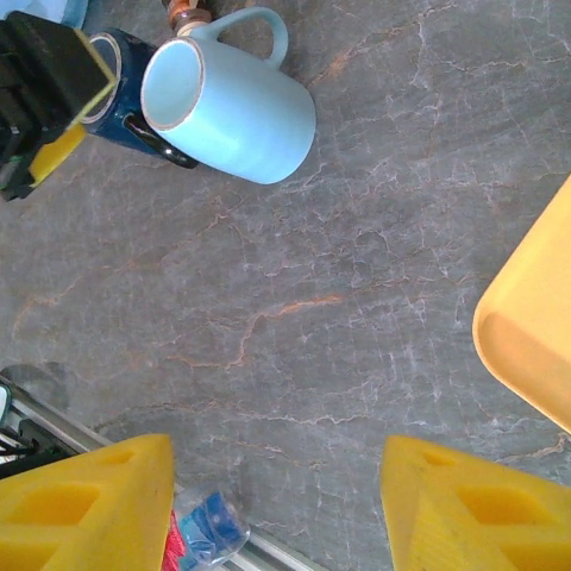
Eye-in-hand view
### If the camera had to dodge the dark blue mug at pixel column 114, row 119, which way should it dodge, left or right?
A) left
B) right
B) right

### If a cloth is pulled across the picture starting from the left edge, which gets covered first: the dark blue mug at pixel column 114, row 119 or the teal mug at pixel column 223, row 104?
A) the dark blue mug
B) the teal mug
A) the dark blue mug

